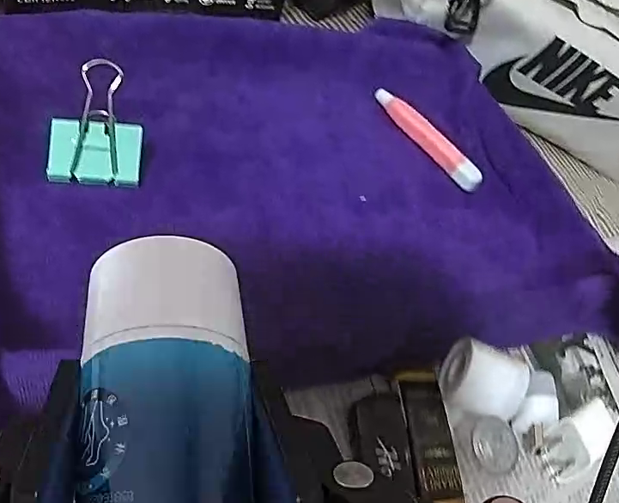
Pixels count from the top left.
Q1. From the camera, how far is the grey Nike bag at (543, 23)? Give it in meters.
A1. 0.340 meters

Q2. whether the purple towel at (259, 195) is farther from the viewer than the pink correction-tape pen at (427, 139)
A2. No

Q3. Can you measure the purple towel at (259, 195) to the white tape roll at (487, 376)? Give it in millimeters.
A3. 132 millimeters

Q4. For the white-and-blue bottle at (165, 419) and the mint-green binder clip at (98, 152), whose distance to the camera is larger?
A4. The mint-green binder clip

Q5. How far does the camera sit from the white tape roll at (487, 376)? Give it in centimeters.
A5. 20.4 centimeters

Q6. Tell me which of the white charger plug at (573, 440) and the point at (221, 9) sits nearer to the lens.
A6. The white charger plug at (573, 440)

